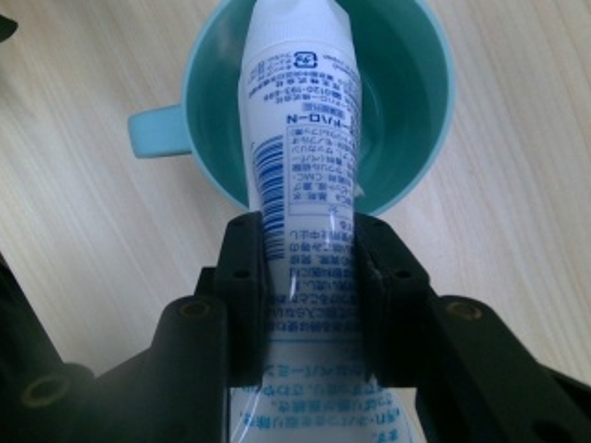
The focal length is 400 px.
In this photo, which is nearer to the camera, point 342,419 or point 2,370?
point 342,419

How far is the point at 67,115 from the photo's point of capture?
236 millimetres

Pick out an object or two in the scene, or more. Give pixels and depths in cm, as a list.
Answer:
- mug (396,111): 17.6 cm

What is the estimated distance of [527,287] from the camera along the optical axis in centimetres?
23.9

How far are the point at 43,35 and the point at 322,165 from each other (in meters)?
0.228

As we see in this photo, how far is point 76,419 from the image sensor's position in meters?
0.051

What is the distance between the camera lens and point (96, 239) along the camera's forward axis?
0.817 feet

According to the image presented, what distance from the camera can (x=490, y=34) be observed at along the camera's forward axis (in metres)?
0.216

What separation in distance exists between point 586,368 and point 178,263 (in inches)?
9.88

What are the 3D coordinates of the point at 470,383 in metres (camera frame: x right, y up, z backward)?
(0.024, -0.022, -0.057)

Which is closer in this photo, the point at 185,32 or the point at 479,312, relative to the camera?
the point at 479,312

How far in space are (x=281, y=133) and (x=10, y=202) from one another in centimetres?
23.7

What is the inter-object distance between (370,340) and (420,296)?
0.048 feet

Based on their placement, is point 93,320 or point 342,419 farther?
point 93,320

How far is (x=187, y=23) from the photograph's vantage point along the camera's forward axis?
22.3 cm

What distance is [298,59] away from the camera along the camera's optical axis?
0.327 ft

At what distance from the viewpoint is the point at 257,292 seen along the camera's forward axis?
0.250 feet

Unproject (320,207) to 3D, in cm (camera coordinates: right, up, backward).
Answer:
(0.5, 0.3, -9.1)
